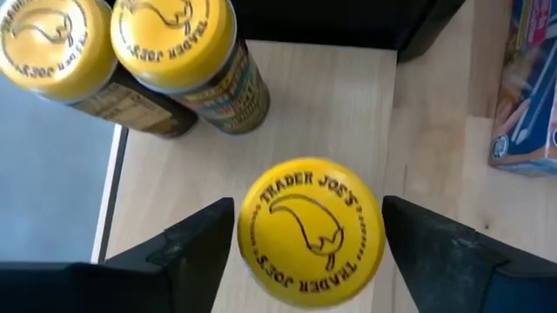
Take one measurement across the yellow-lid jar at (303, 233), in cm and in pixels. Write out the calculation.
Actual size ≈ 4.4 cm
Endpoints: (238, 233), (384, 233)
Size in the image = 384 - 238 = 146 px
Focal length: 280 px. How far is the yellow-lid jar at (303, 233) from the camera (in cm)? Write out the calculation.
Distance from the camera = focal length × actual size / size in the image = 280 × 4.4 / 146 = 8.4 cm
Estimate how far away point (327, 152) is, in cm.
19.6
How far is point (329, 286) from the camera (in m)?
0.082
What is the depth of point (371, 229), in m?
0.082
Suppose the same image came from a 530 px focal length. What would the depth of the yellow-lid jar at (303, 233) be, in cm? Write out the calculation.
Distance from the camera = focal length × actual size / size in the image = 530 × 4.4 / 146 = 16.0 cm
